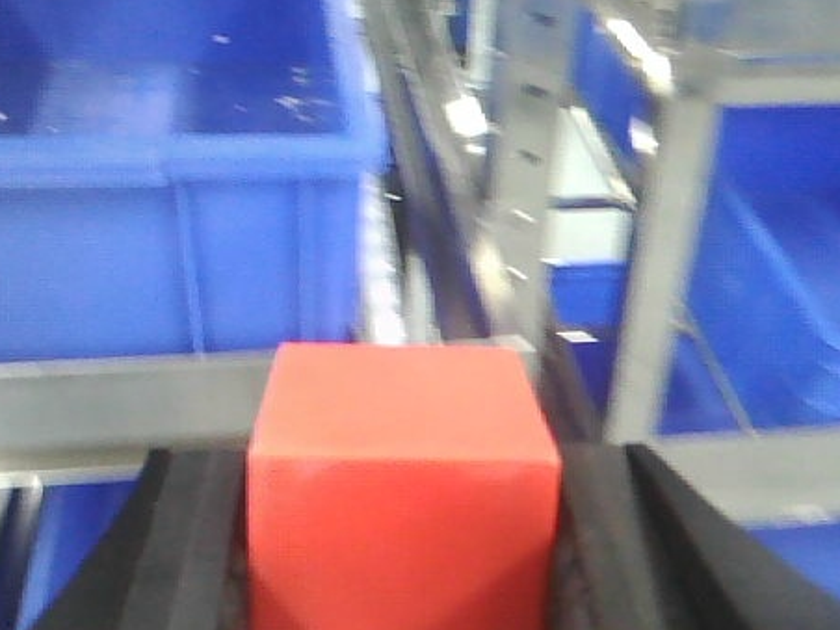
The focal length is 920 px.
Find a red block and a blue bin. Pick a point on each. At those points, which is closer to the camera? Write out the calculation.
Red block: pixel (406, 467), depth ≈ 9.6 cm
Blue bin: pixel (91, 181), depth ≈ 46.6 cm
Compare the depths: 9.6 < 46.6
Closer: red block
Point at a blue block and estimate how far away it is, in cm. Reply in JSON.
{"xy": [839, 301], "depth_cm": 100.3}
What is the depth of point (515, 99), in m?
0.658
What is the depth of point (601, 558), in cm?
9.0
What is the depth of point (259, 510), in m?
0.099
